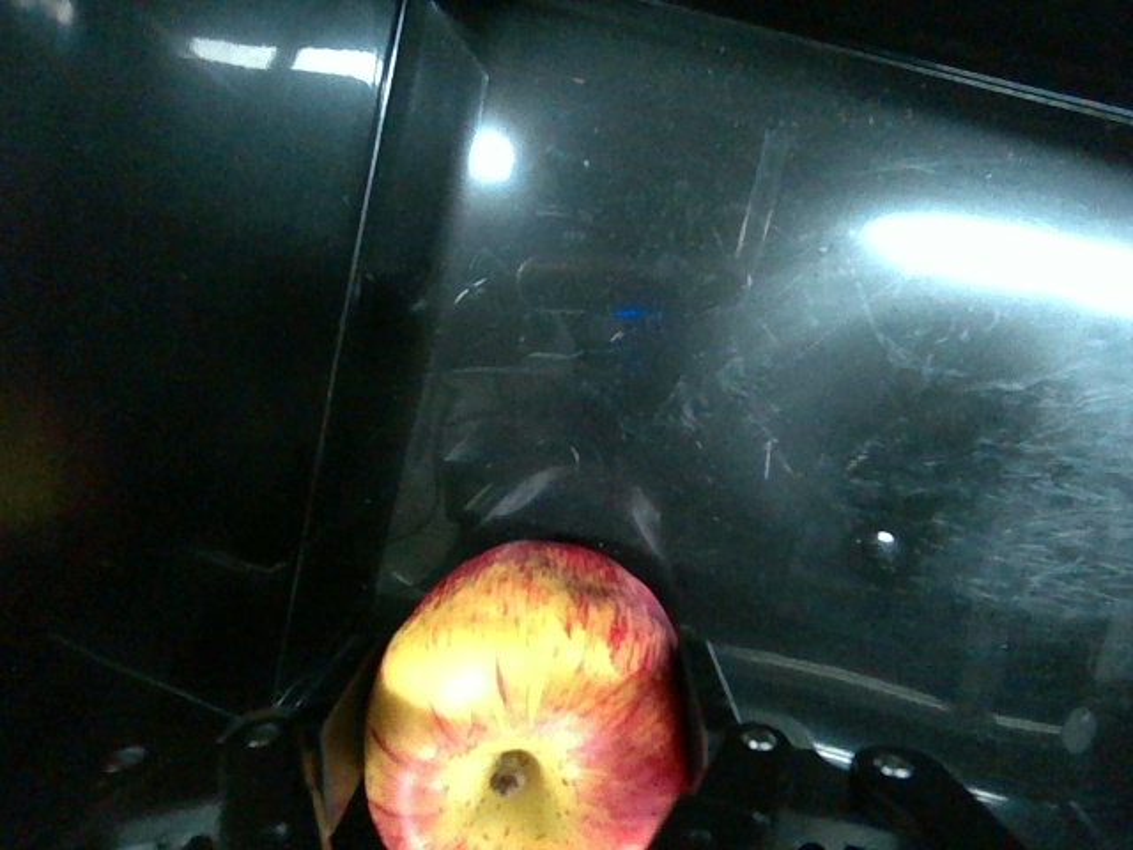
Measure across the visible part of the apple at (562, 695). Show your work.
True size ≈ 5.9 cm
Edges: (372, 695), (677, 695)
Size in the image = 677 - 372 = 305 px
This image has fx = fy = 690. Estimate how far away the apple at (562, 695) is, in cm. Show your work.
Distance = focal length * true size / size in the image = 690 * 5.9 / 305 = 13.3 cm
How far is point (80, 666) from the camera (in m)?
0.21
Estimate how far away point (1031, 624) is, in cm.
17.0
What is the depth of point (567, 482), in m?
0.18
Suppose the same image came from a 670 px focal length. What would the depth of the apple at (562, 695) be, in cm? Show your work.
Distance = focal length * true size / size in the image = 670 * 5.9 / 305 = 13.0 cm
